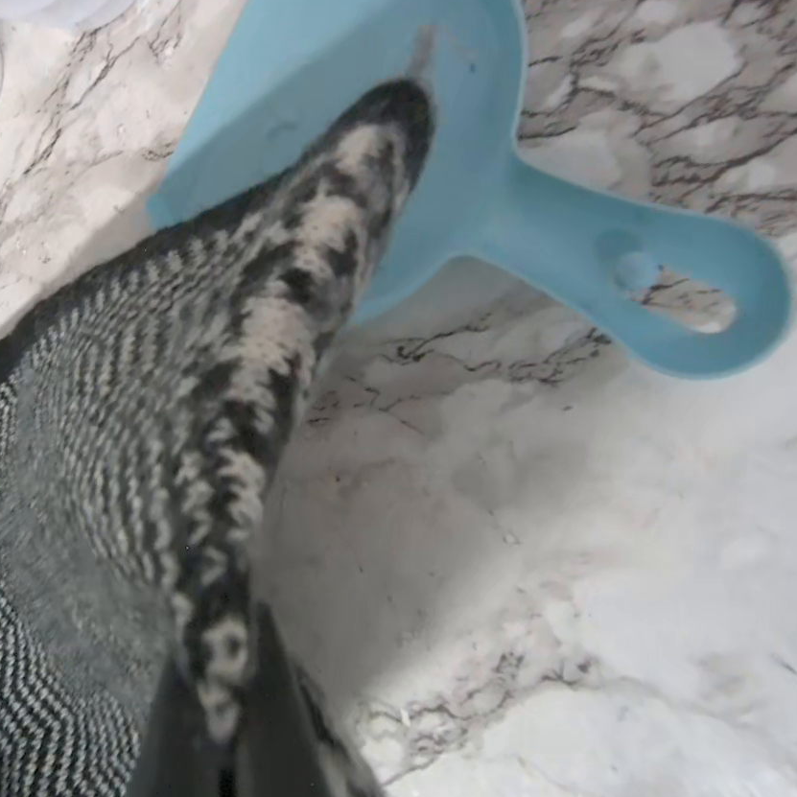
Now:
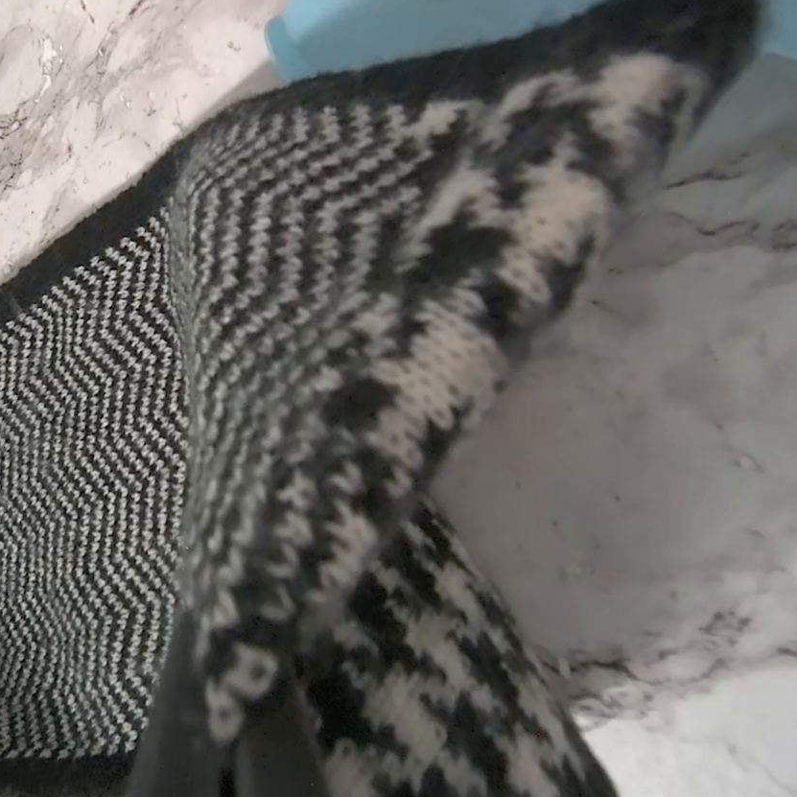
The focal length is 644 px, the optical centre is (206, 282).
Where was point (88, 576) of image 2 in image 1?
[2, 702]
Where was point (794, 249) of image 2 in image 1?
[523, 381]
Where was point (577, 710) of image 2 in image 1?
[416, 750]
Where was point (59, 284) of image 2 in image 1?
out of view
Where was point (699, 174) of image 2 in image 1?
[462, 327]
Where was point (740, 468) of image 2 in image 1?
[506, 542]
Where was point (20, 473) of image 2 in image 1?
out of view
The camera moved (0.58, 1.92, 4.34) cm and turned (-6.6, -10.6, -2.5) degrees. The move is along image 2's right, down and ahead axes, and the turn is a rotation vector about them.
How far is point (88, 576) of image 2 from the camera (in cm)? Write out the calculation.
Match in image 1: (2, 702)
Lens distortion: small, but non-square pixels can throw off triangulation
Depth ≈ 29.0 cm
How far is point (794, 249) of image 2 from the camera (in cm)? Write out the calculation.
Match in image 1: (523, 381)
Lens distortion: small
With the camera's turn undone = (523, 381) rotated by (6.6, 10.6, 2.5) degrees = (679, 331)
Shift in x = 679 - 794 = -115 px
Pixels from centre = 679 - 206 = 473 px
Depth = (focal length × move right - pixels from centre × move ahead) / shift = (644 × 0.58 - 473 × 4.34) / (-115) = (373.52 - 2052.82) / (-115) = -1679.3 / (-115) = 14.6 cm
